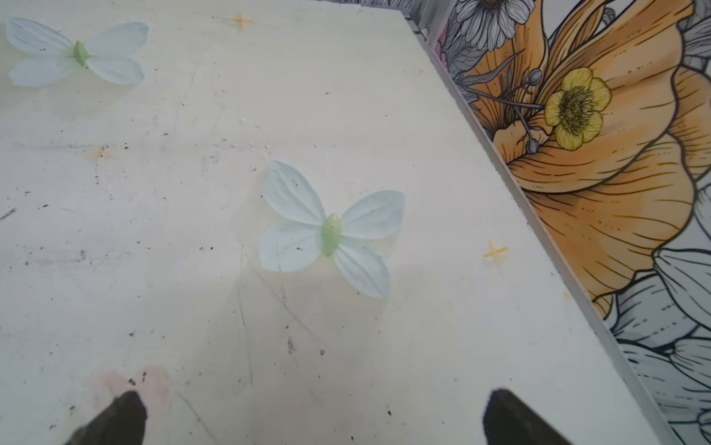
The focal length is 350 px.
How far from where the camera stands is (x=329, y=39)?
35.7 centimetres

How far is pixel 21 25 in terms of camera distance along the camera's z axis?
0.24 m

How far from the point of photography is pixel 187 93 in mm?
261

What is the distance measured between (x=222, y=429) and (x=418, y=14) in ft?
1.63

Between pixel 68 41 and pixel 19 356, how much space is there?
236 mm

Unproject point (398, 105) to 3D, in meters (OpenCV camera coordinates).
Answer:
(0.039, -0.104, 0.332)

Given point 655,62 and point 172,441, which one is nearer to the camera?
point 172,441

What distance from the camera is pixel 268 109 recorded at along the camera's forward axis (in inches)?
10.96

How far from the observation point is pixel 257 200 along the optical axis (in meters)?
0.23

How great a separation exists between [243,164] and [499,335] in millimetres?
202

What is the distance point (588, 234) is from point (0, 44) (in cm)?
50.8

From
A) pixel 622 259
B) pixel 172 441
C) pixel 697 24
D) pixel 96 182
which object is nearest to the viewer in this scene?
pixel 172 441

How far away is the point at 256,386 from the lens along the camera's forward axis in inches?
6.83

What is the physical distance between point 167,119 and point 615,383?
345 mm

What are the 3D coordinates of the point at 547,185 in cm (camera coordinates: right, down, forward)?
(18.7, -3.5, 36.8)

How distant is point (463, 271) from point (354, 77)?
0.20 meters

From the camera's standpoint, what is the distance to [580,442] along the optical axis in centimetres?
21.4

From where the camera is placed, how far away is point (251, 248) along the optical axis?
0.21 meters

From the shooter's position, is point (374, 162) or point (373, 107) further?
point (373, 107)

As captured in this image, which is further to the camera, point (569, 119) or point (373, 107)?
point (569, 119)

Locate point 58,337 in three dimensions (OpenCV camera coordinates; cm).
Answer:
(-14.6, 5.3, 15.5)

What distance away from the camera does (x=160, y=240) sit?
0.639 feet

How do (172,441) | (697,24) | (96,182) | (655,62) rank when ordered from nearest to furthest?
(172,441) < (96,182) < (697,24) < (655,62)
